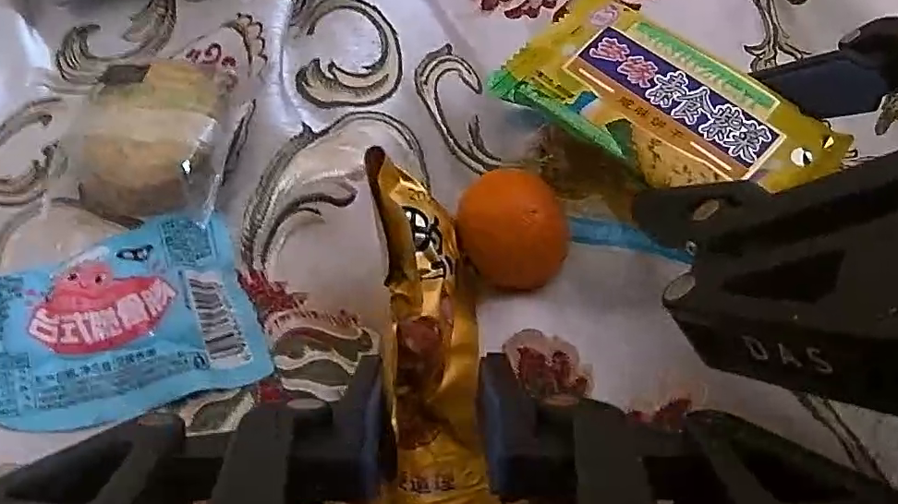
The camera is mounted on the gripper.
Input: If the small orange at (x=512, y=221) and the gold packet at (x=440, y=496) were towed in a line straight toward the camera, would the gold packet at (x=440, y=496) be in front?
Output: Yes
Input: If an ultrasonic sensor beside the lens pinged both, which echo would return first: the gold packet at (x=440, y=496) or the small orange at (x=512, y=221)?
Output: The gold packet
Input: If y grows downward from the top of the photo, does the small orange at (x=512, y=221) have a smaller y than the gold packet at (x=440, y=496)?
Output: Yes
